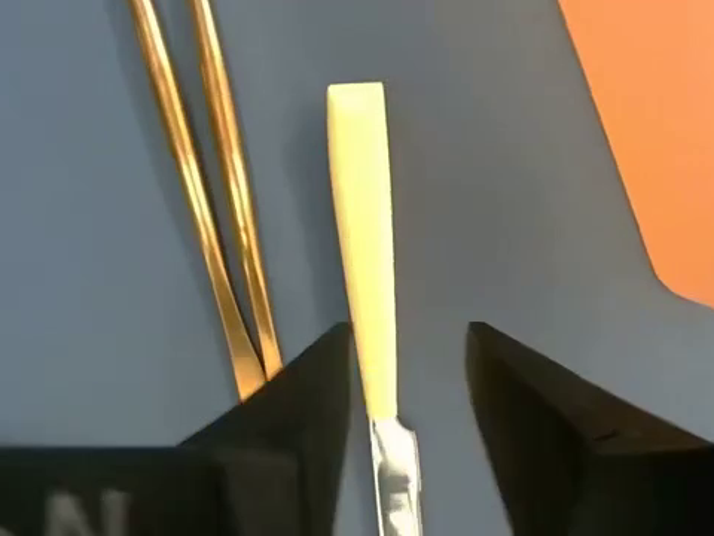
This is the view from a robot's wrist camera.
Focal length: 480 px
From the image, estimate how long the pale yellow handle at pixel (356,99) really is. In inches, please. 4.3 in
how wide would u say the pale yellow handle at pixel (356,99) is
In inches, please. 0.7 in
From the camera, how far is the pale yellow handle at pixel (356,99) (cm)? 14.9 cm
